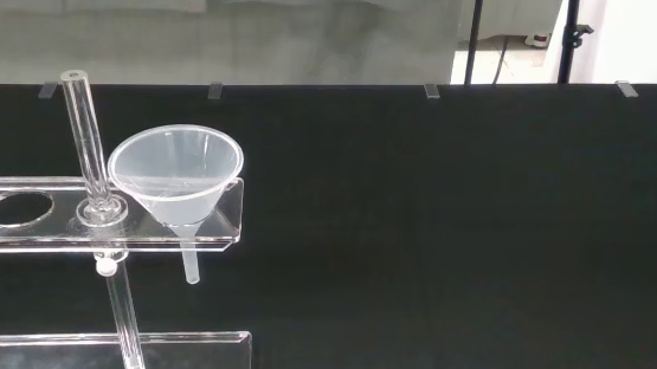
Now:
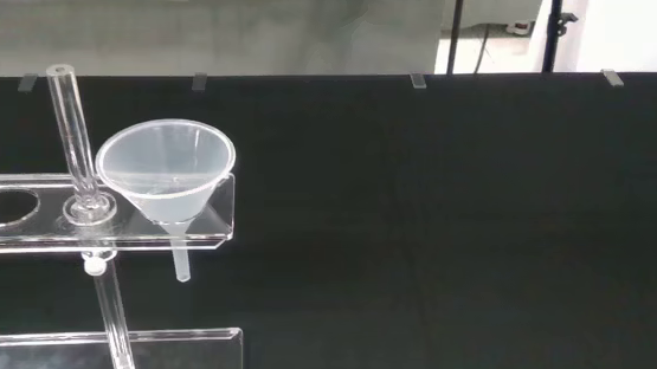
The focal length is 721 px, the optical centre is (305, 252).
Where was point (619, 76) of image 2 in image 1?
[634, 87]
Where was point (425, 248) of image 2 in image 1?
[434, 256]
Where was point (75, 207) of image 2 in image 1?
[88, 209]
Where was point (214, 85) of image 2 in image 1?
[229, 94]
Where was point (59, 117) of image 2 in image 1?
[73, 122]
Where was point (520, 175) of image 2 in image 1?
[531, 185]
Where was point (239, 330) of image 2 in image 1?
[248, 334]
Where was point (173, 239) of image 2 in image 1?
[182, 241]
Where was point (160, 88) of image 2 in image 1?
[176, 96]
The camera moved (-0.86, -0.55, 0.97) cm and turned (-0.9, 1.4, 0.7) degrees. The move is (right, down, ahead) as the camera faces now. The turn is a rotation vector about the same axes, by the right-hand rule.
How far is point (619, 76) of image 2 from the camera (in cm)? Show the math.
Same point in image 1: (634, 87)
Lens distortion: small
Without the rotation = (634, 87) rotated by (0.9, -1.4, -0.7) degrees = (612, 73)
Parallax in x = 612 − 619 = -7 px, too small to triangulate
Depth by eye ≈ 106.4 cm
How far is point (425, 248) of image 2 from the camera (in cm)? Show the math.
Same point in image 1: (434, 256)
Lens distortion: small
Without the rotation = (434, 256) rotated by (0.9, -1.4, -0.7) degrees = (416, 243)
Parallax in x = 416 − 425 = -9 px, too small to triangulate
Depth by eye ≈ 75.9 cm
